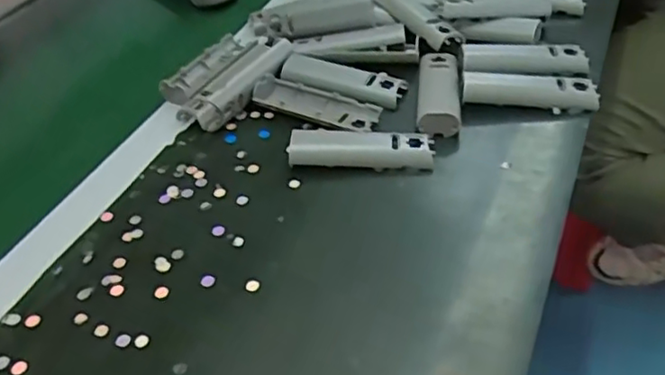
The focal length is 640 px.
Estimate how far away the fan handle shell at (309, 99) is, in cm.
51.9
